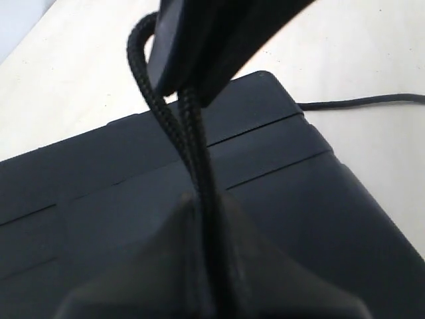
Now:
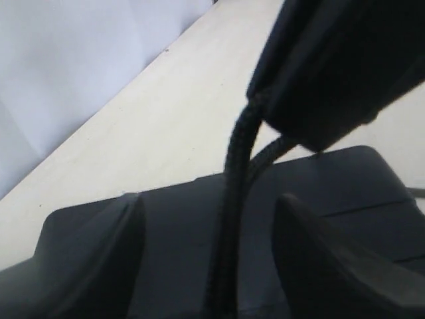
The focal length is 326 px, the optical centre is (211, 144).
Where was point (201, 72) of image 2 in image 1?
[108, 11]
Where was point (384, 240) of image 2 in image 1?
[276, 151]
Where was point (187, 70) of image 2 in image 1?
[92, 9]
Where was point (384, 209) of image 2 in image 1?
[276, 125]
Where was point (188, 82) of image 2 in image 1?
[95, 23]
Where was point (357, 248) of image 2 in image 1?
on the gripper
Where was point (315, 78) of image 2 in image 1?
moved
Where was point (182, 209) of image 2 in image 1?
[95, 154]
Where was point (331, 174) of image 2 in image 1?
[232, 101]
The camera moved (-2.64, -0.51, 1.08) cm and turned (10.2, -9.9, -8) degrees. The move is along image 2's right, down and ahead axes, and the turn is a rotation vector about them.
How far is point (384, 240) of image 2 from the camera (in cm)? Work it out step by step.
Match in image 1: (276, 151)
Lens distortion: small
Without the rotation = (276, 151) rotated by (-10.2, 9.9, 8) degrees = (334, 226)
Shift in x = 334 - 384 = -50 px
Pixels from centre = 334 - 211 = 123 px
Depth = (focal length · move right - pixels from centre · move ahead) / shift = (326 · (-2.64) - 123 · 1.08) / (-50) = (-860.64 - 132.84) / (-50) = -993.48 / (-50) = 19.9 cm
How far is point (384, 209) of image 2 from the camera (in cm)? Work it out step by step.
Match in image 1: (276, 125)
Lens distortion: small
Without the rotation = (276, 125) rotated by (-10.2, 9.9, 8) degrees = (336, 198)
Shift in x = 336 - 384 = -48 px
Pixels from centre = 336 - 211 = 125 px
Depth = (focal length · move right - pixels from centre · move ahead) / shift = (326 · (-2.64) - 125 · 1.08) / (-48) = (-860.64 - 135) / (-48) = -995.64 / (-48) = 20.7 cm
